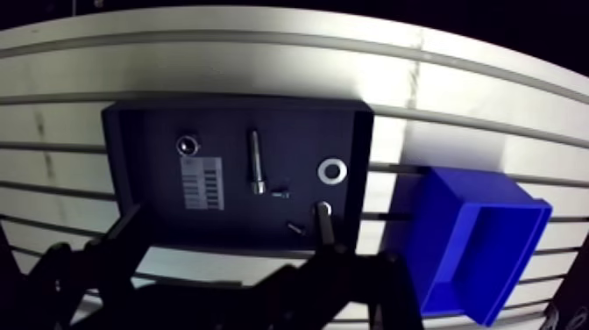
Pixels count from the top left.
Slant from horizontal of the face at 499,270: 82 degrees
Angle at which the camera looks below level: 66 degrees
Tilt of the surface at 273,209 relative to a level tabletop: 0 degrees
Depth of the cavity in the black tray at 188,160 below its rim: 23 mm
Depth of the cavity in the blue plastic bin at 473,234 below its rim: 72 mm
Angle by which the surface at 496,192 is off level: 85 degrees
